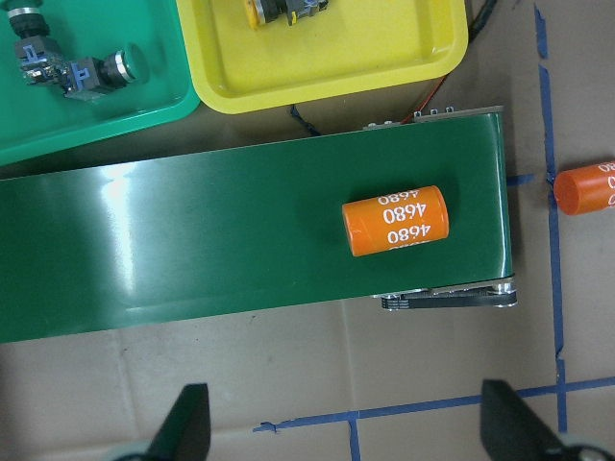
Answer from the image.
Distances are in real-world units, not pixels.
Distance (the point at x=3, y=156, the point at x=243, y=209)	0.245 m
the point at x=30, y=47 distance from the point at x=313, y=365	0.421 m
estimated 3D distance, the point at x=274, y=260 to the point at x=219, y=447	0.255 m
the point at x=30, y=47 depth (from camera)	0.405 m
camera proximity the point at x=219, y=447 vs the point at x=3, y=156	the point at x=3, y=156
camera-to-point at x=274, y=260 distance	0.403 m
